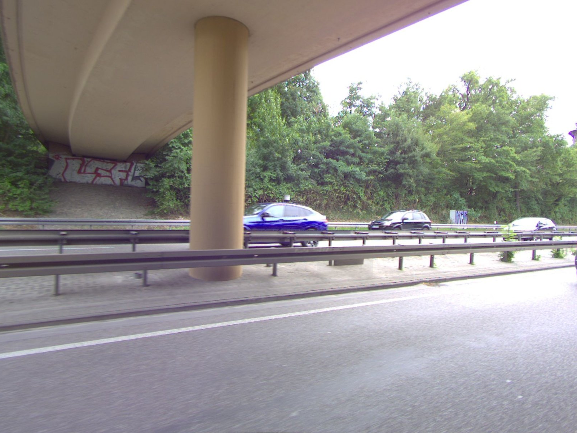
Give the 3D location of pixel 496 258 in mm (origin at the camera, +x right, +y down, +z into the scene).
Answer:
(7139, 1404, 12627)

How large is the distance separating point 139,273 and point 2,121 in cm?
1977

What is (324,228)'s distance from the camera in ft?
35.0

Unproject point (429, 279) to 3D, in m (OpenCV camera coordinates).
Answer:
(3.47, 1.49, 8.98)

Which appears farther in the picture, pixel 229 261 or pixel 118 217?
pixel 118 217

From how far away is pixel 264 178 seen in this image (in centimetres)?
2702

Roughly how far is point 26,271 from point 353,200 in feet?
99.5

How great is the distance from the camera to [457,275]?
380 inches

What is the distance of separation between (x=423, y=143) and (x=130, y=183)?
1019 inches

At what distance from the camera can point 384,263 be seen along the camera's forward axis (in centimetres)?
1009

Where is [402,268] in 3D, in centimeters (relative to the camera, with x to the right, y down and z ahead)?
(306, 134, 973)

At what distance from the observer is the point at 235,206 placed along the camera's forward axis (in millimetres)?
7040

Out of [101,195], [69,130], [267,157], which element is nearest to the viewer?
[69,130]

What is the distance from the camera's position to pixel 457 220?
38447mm

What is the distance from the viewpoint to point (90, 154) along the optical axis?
81.6 ft

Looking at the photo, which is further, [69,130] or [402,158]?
[402,158]

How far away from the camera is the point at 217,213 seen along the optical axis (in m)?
6.78

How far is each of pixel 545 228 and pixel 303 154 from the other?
1724cm

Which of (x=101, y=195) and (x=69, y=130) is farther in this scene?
(x=101, y=195)

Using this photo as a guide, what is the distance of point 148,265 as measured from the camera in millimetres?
5793

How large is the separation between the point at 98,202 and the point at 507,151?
40.9 metres

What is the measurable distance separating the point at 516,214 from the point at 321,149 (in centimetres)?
3218

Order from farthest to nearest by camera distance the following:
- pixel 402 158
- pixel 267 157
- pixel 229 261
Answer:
1. pixel 402 158
2. pixel 267 157
3. pixel 229 261
